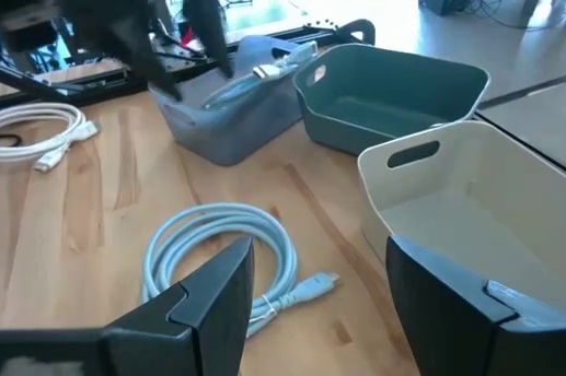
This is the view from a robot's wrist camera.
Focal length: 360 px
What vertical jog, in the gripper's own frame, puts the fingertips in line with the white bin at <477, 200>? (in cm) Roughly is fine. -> 8 cm down
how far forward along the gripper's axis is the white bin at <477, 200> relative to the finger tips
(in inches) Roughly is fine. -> About 9 in
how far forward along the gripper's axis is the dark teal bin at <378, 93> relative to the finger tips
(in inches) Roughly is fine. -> About 17 in
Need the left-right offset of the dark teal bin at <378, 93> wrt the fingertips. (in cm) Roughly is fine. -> 10 cm right
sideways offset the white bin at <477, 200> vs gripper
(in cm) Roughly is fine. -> 17 cm right
